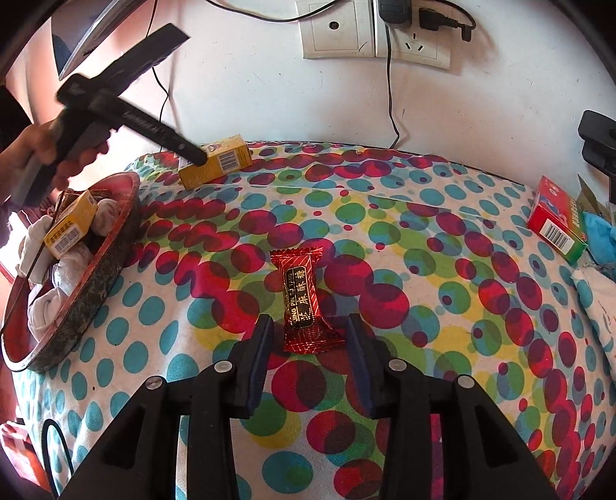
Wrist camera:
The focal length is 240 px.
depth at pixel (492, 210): 177 mm
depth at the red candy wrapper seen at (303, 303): 122 mm
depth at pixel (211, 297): 146 mm
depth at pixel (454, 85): 170 mm
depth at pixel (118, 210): 230 mm
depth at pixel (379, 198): 198 mm
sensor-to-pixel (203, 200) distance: 227 mm
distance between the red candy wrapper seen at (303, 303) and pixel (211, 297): 66 mm
